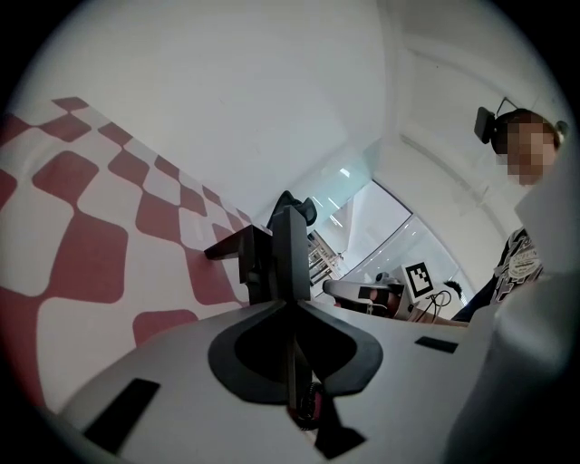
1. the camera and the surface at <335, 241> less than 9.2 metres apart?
yes
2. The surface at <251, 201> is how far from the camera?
120.8 centimetres
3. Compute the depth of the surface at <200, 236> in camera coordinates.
20.8 centimetres
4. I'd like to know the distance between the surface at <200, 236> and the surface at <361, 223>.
346.6 centimetres
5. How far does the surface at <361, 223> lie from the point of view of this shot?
311.4 centimetres
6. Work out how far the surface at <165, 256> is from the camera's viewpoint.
12.6 centimetres
